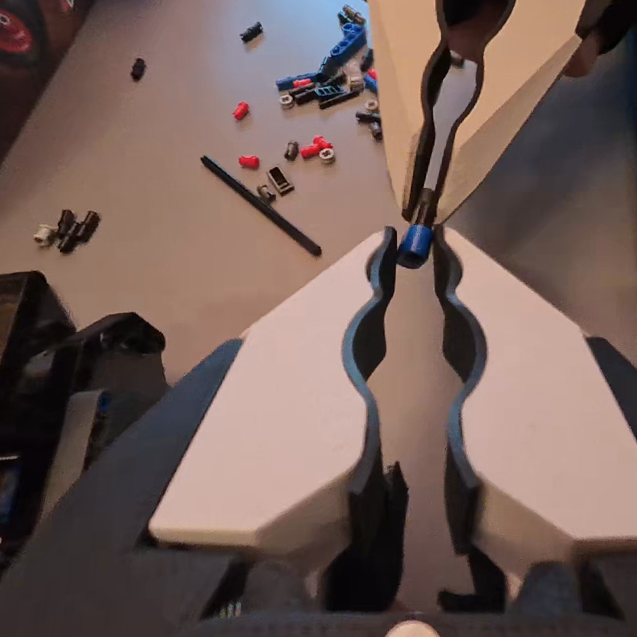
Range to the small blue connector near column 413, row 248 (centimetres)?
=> 13.9 cm
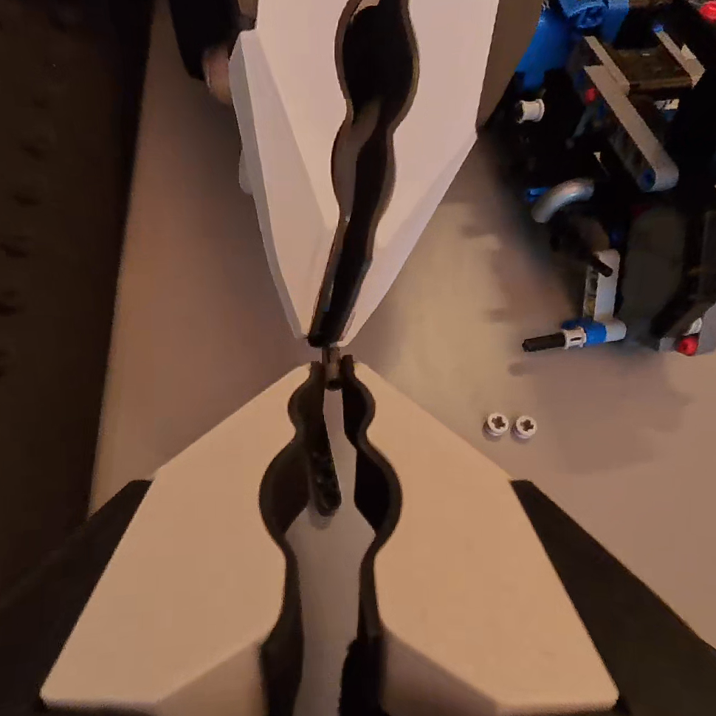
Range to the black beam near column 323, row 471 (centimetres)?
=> 18.6 cm
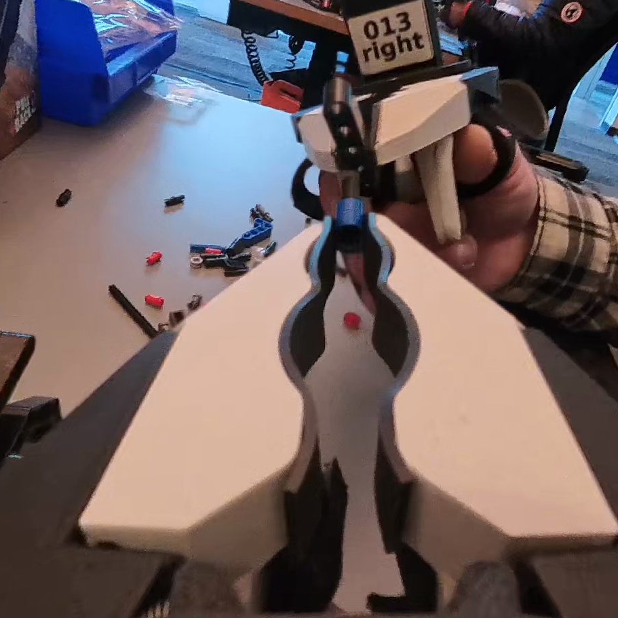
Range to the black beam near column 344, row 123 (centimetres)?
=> 13.5 cm
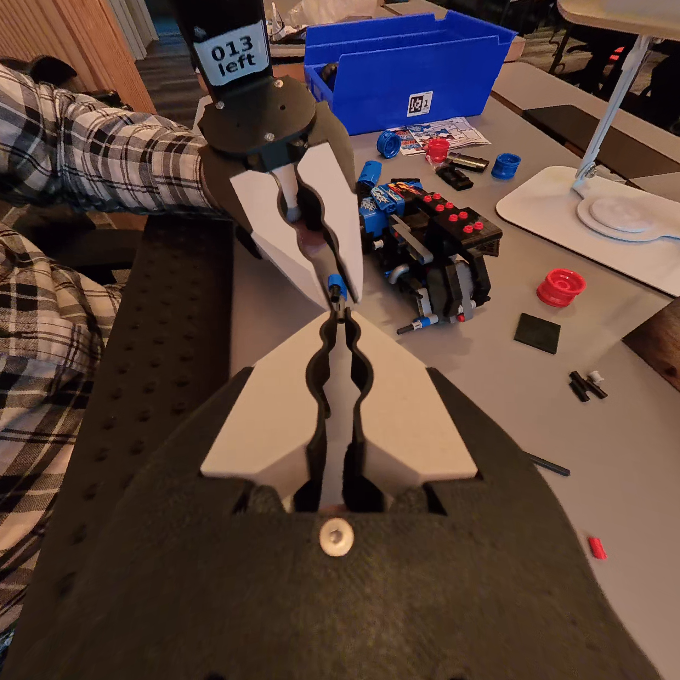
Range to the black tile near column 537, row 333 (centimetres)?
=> 24.6 cm
